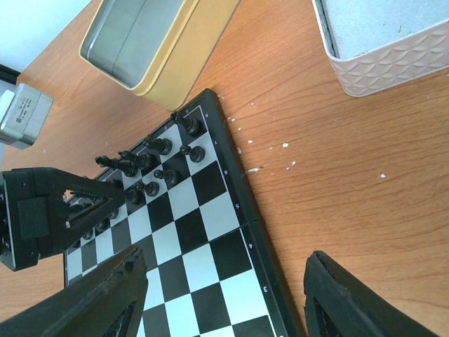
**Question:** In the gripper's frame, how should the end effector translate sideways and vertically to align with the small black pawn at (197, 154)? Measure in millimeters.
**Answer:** left 28 millimeters, down 32 millimeters

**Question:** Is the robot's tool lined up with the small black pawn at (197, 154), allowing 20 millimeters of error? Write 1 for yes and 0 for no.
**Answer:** 0

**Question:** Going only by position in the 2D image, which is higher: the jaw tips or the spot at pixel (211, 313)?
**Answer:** the jaw tips

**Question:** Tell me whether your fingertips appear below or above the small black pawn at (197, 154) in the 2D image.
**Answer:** below

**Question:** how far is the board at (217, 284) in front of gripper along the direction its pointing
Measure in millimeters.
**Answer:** 78 millimeters

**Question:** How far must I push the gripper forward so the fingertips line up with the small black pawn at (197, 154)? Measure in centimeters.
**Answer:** 16 centimeters

